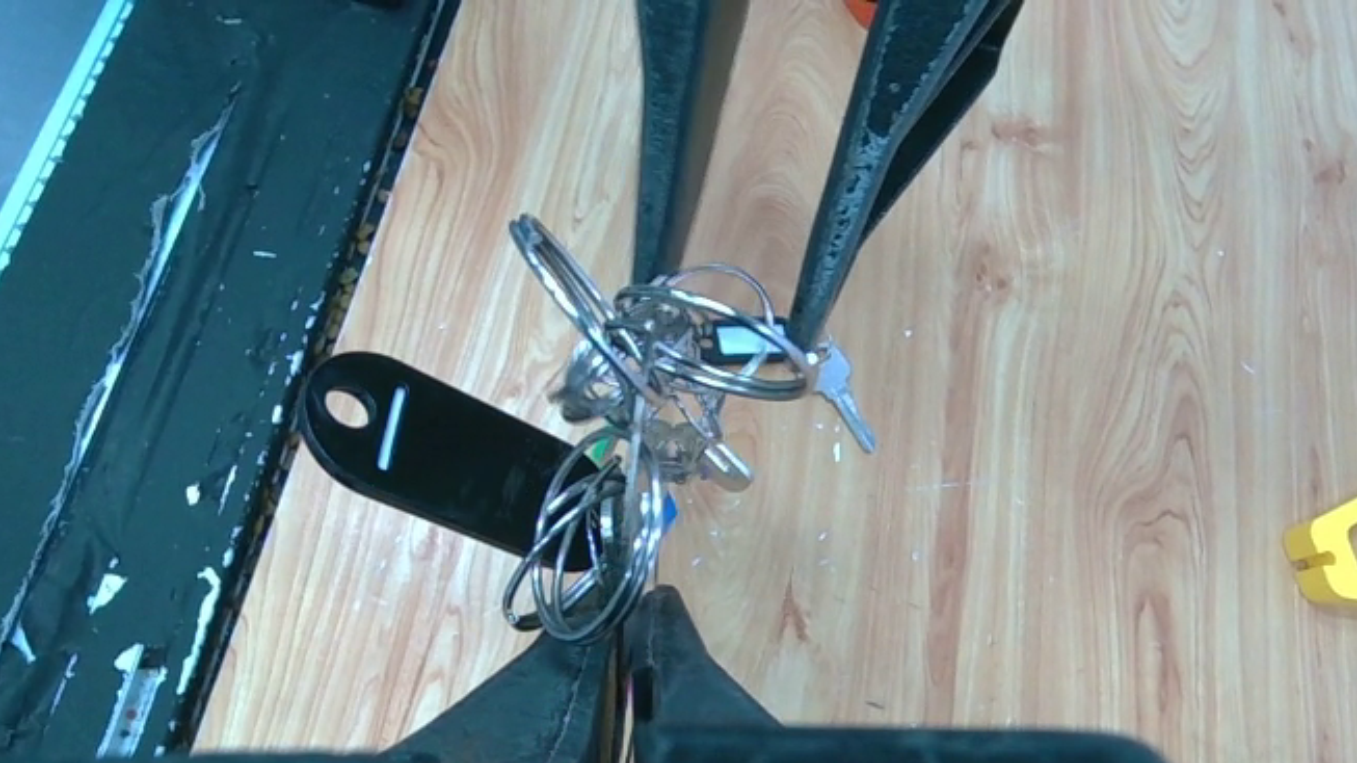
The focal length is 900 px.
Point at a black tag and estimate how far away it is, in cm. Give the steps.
Position in the image: (431, 448)
Endpoints: (302, 392), (542, 501)
Apparent size = √((542 − 302)² + (501 − 392)²) = 264 px
Physical size ≈ 3.4 cm
Depth = focal length × physical size ÷ apparent size = 900 × 3.4 ÷ 264 = 11.6 cm
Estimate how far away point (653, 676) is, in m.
0.102
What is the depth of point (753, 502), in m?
0.368
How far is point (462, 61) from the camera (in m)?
0.413
